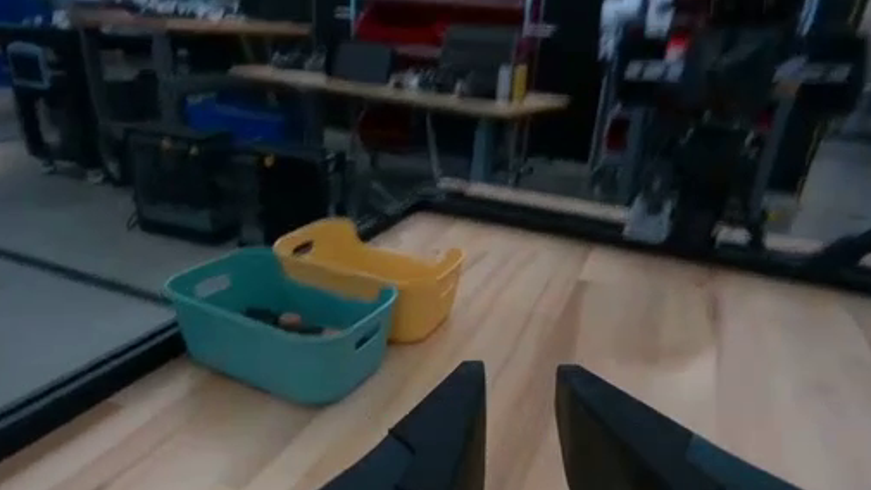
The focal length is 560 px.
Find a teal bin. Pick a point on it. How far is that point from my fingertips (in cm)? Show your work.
Where the fingertips would meet: pixel (519, 387), depth ≈ 11.0 cm
Teal bin: pixel (309, 368), depth ≈ 36.2 cm
Ahead = object depth - fingertip depth = 36.2 - 11.0 = 25.2 cm
Right of the fingertips ≈ -11.2 cm
Down from the fingertips ≈ 3.2 cm
Distance = sqrt(ahead^2 + right^2 + down^2) = sqrt(25.2^2 + (-11.2)^2 + 3.2^2) = 27.8 cm
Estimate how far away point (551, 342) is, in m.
0.48
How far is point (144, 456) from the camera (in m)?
0.33
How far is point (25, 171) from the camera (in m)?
3.55
